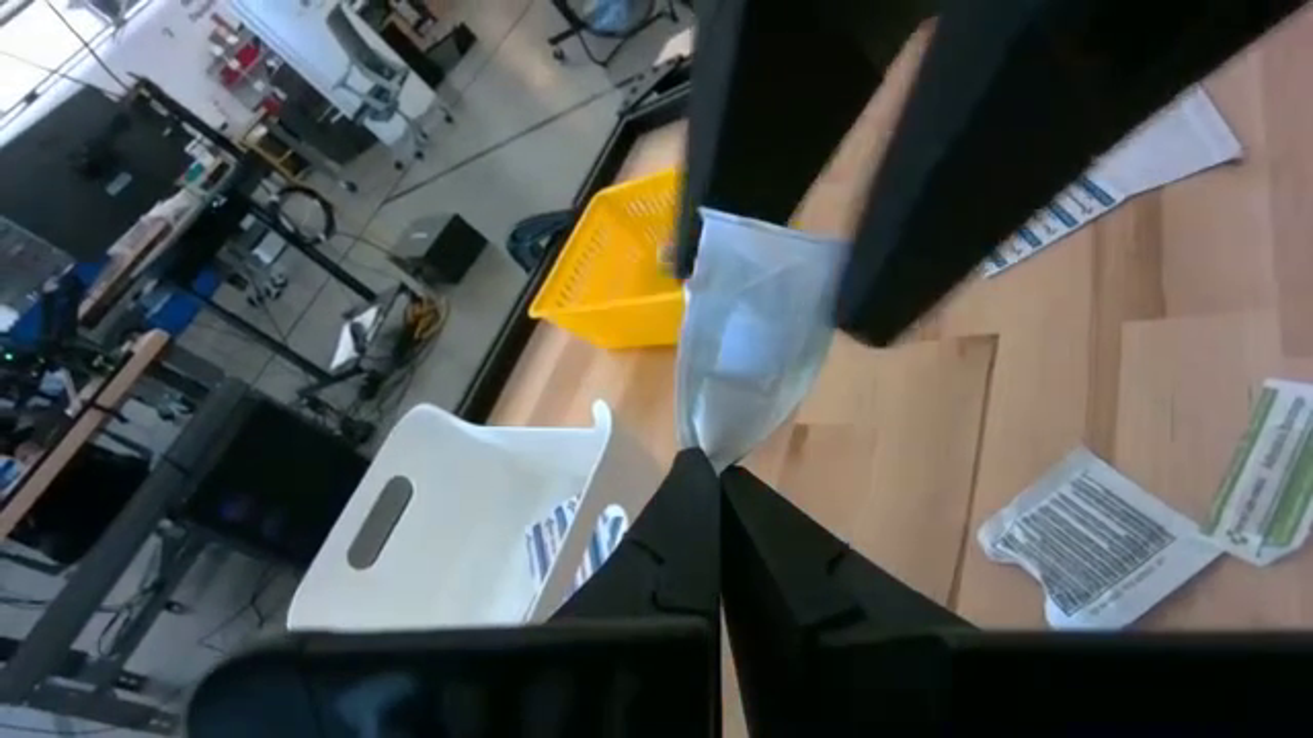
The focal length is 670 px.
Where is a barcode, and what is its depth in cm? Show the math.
Pixel: (1088, 540)
Opposite edges: (1043, 582), (1123, 503)
Apparent size = sqrt((1123 - 1043)**2 + (582 - 503)**2) = 112 px
Physical size ~ 3.7 cm
Depth = focal length * physical size / apparent size = 670 * 3.7 / 112 = 22.1 cm
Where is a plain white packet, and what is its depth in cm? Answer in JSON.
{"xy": [760, 290], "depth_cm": 9.7}
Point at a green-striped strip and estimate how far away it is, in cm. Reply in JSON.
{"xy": [1268, 392], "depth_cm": 20.8}
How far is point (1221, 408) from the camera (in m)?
0.213
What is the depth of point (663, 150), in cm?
59.0
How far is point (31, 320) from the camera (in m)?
2.510
